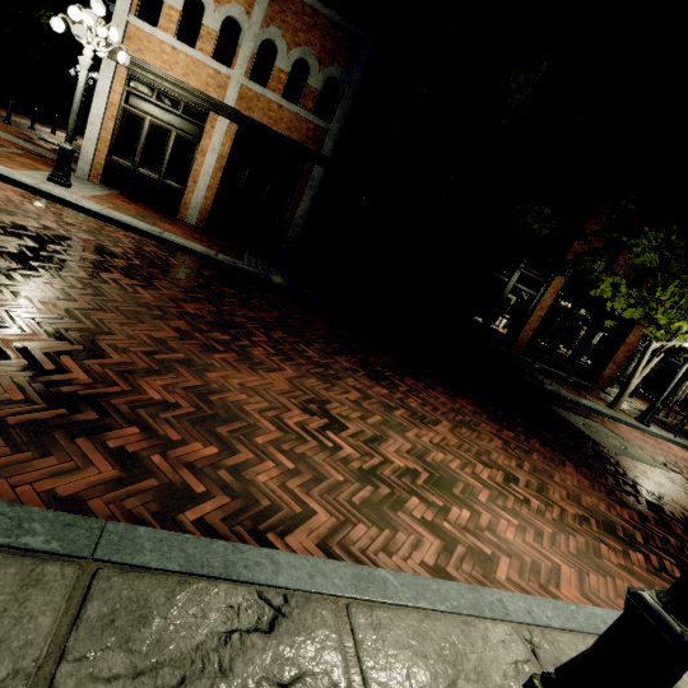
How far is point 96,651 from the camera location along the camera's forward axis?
149cm

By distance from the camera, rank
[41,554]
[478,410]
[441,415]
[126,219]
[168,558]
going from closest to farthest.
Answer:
1. [41,554]
2. [168,558]
3. [441,415]
4. [478,410]
5. [126,219]

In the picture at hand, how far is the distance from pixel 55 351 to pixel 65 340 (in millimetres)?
239

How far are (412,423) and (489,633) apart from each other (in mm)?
3075

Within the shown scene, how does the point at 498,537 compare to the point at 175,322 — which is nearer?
the point at 498,537

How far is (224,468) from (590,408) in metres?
13.3

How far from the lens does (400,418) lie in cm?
545

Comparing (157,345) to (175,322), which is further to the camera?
(175,322)

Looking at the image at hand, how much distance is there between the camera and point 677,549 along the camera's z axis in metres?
5.51

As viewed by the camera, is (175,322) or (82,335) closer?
(82,335)

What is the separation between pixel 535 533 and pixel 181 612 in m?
3.68

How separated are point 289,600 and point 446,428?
4.19m

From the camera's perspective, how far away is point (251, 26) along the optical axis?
425 inches

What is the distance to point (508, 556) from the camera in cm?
360

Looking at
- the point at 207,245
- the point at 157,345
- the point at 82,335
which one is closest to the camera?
the point at 82,335

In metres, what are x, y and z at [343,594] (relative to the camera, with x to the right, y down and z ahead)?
(-0.01, 1.38, 2.23)

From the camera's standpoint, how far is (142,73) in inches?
420

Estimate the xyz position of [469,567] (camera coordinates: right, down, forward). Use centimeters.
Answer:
(97, 175, 320)

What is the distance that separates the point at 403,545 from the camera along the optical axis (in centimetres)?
308

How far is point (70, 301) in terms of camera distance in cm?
434

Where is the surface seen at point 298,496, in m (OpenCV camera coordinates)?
(-0.35, 1.16, 3.07)

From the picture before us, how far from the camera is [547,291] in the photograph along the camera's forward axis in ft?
54.3

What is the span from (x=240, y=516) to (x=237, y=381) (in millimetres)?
1924
